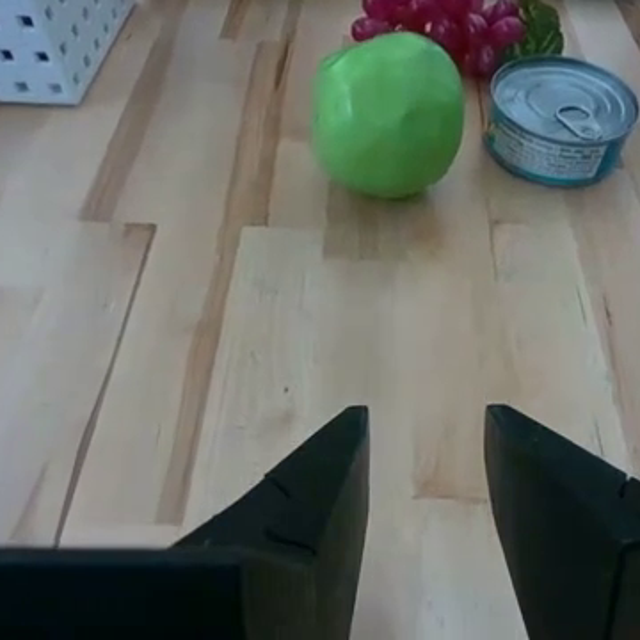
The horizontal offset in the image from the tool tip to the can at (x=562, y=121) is 9.2 cm right.
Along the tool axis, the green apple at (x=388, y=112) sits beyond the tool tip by 18.6 cm.
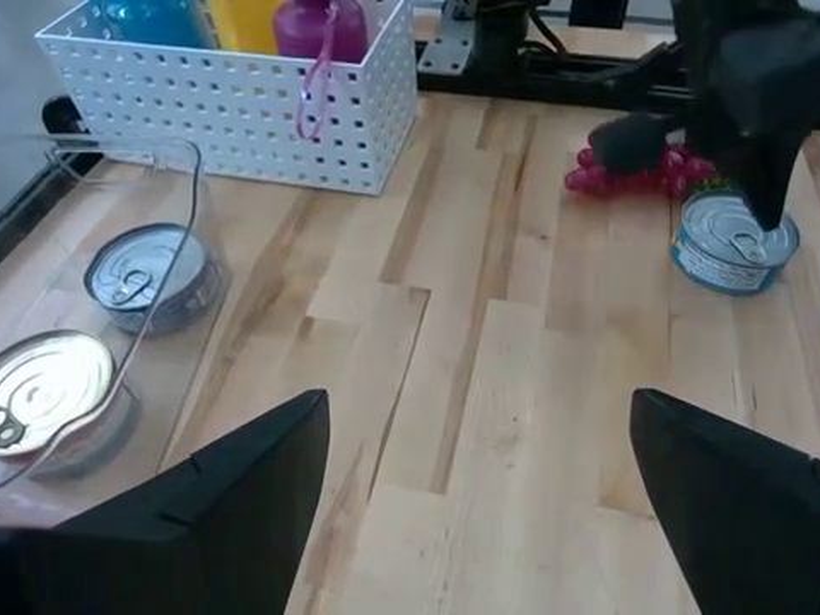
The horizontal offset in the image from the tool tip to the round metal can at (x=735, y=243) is 21.3 cm right.
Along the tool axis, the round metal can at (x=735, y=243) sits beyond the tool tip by 30.6 cm.
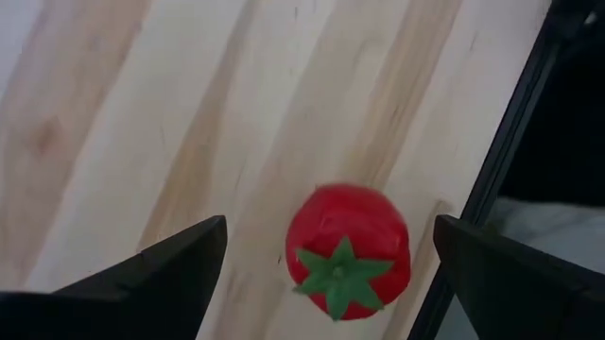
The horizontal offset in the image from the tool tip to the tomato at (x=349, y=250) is 0.9 cm right.
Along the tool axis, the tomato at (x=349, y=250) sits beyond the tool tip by 1.8 cm.
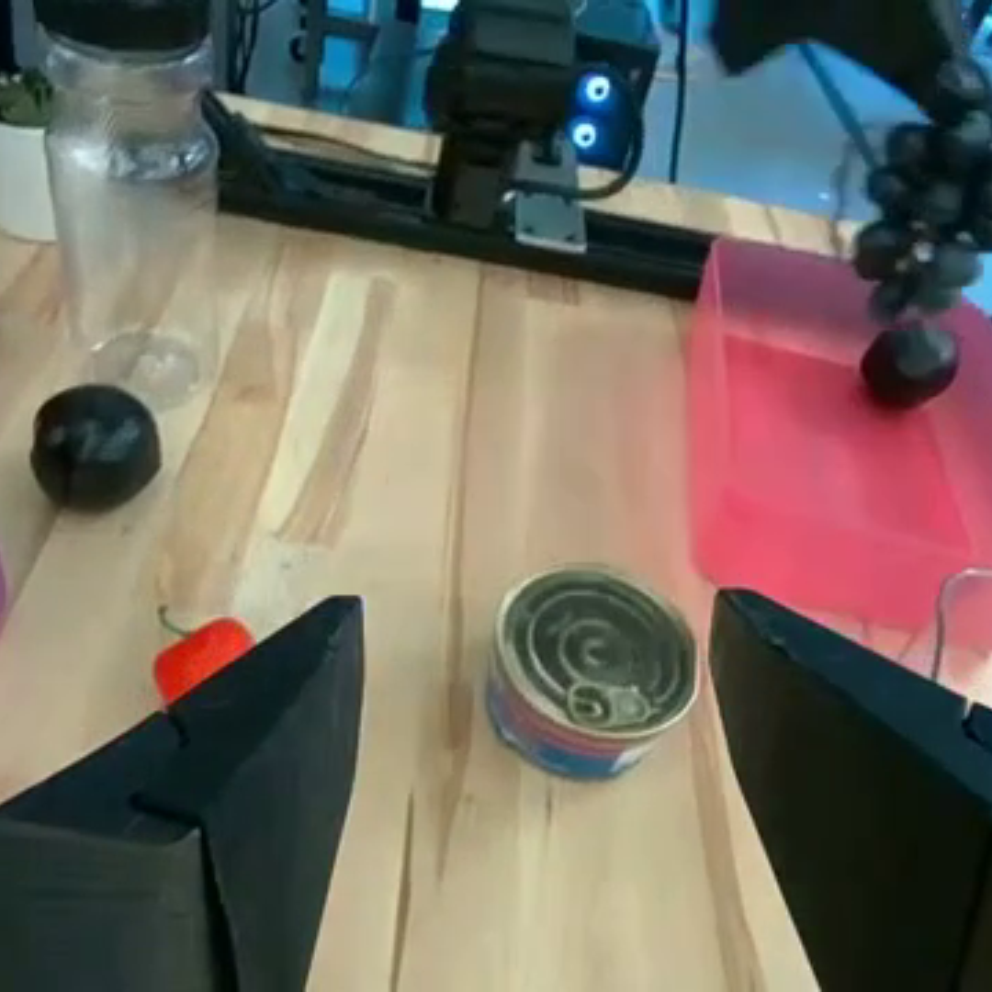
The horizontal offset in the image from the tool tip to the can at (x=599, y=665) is 4.1 cm right.
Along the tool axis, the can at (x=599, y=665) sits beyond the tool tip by 21.9 cm.
